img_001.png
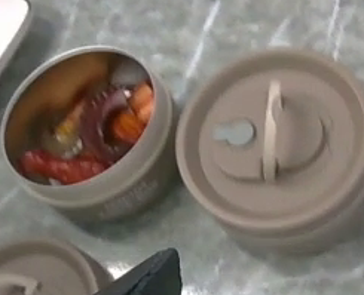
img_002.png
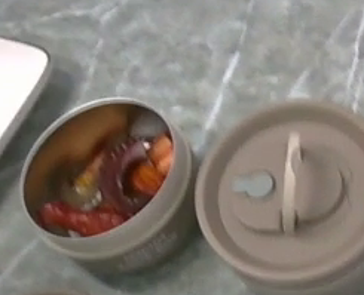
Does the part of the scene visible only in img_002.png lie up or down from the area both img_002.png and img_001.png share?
Up
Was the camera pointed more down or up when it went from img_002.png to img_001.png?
Down
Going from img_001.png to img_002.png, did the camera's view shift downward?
No
